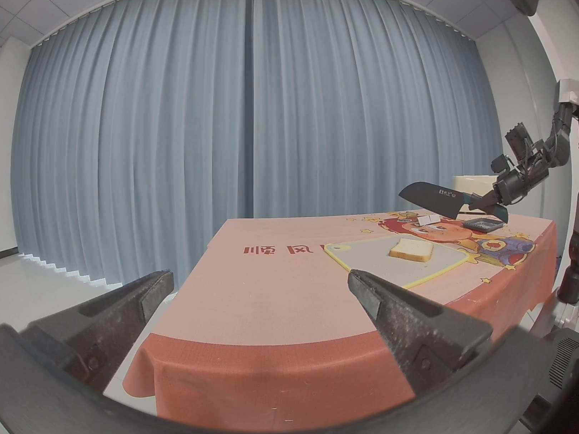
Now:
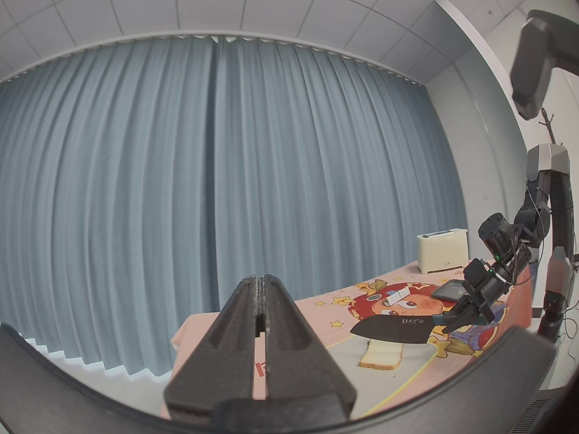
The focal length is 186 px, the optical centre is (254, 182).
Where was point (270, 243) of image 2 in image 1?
[305, 172]
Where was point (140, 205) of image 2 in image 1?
[182, 134]
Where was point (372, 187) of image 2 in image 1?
[412, 132]
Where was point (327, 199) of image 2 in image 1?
[364, 136]
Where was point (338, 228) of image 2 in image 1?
[374, 167]
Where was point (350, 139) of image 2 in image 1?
[392, 79]
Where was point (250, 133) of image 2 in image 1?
[289, 65]
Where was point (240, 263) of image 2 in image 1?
[275, 190]
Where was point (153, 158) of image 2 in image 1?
[193, 91]
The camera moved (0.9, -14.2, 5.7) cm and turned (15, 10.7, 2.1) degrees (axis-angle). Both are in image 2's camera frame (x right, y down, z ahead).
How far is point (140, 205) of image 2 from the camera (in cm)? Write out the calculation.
Same point in image 1: (182, 134)
Lens distortion: too large to triangulate
Depth ≈ 104.9 cm
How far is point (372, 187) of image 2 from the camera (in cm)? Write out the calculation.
Same point in image 1: (412, 132)
Lens distortion: too large to triangulate
Depth ≈ 141.6 cm
